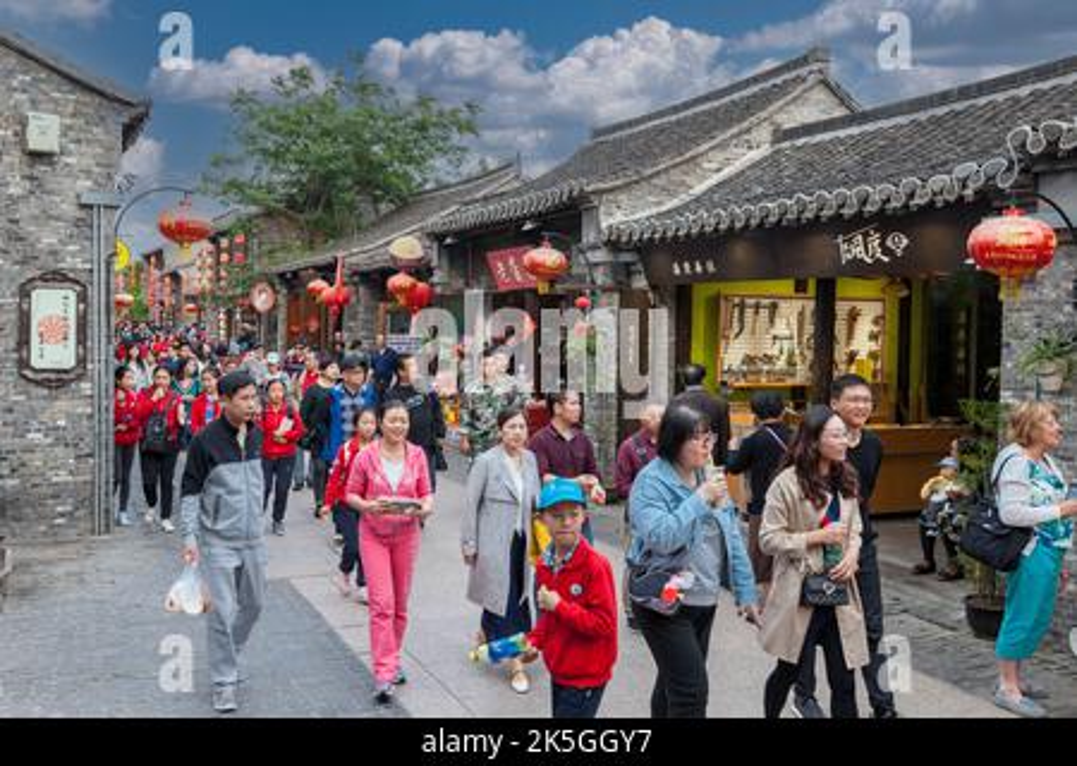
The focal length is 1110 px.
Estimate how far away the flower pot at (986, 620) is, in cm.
703.9
